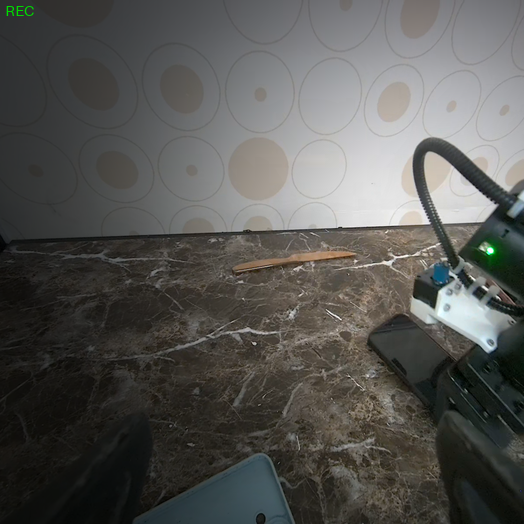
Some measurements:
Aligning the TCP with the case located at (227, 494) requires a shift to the left.
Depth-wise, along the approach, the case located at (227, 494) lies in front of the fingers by 8.3 cm.
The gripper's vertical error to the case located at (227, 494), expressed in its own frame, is 19.6 cm down.
